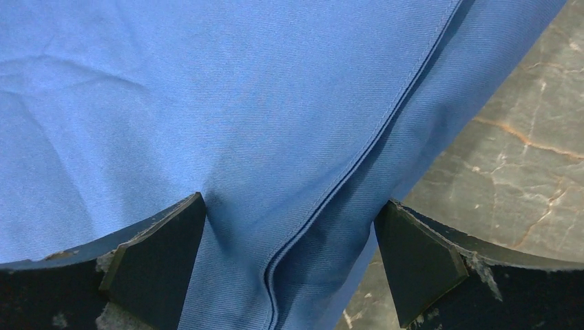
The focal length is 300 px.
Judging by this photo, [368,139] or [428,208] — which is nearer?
[368,139]

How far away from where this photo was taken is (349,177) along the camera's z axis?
0.124 meters

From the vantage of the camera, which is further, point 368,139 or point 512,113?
point 512,113

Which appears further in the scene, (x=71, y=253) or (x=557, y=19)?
(x=557, y=19)

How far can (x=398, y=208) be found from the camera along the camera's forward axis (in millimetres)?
117

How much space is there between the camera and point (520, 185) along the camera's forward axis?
0.550 ft

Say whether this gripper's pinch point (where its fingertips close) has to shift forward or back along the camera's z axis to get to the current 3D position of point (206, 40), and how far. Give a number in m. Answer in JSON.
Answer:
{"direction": "forward", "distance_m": 0.021}

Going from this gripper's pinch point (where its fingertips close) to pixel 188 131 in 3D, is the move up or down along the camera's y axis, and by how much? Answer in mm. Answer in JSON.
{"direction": "up", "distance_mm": 36}

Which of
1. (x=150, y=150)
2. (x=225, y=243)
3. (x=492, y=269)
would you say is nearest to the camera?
(x=492, y=269)

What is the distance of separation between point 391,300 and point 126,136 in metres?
0.185

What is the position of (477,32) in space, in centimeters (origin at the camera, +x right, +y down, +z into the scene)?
(7.9, -5.6, 12.4)

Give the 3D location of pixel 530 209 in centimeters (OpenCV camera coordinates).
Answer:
(13.5, 2.4, 16.5)

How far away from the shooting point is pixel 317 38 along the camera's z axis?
15.7 cm

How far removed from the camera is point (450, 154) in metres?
0.179

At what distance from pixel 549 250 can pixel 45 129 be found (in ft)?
0.991

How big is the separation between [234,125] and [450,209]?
135 millimetres

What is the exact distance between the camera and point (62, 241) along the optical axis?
0.539 feet

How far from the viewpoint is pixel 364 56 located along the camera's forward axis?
143 millimetres

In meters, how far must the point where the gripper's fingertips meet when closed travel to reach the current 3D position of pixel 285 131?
0.034

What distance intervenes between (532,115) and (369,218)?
12.3cm

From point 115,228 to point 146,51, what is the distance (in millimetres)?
105

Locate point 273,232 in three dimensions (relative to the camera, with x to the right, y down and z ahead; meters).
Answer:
(-0.007, 0.029, 0.133)

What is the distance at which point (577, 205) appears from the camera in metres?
0.160

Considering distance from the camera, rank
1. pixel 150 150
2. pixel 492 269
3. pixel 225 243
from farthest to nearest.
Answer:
pixel 150 150 > pixel 225 243 > pixel 492 269

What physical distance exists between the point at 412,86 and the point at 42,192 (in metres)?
0.208

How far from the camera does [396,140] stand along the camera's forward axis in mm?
124

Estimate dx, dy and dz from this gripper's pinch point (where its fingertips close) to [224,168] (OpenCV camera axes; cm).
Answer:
(-3.3, -1.6, 0.4)
